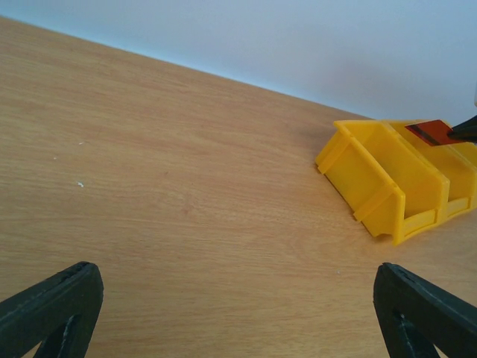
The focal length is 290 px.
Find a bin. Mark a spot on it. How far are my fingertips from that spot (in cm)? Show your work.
Where the fingertips would meet: pixel (238, 280), depth ~ 9.5 cm
Bin: pixel (387, 186), depth ~ 35.7 cm
Forward = object depth - fingertip depth = 35.7 - 9.5 = 26.2 cm
Right of the fingertips ~ 18.6 cm
Down from the fingertips ~ -2.2 cm
Distance = sqrt(forward**2 + right**2 + down**2) = sqrt(26.2**2 + 18.6**2 + (-2.2)**2) = 32.2 cm
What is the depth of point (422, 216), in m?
0.393
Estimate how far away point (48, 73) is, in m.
0.391
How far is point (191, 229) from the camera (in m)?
0.304
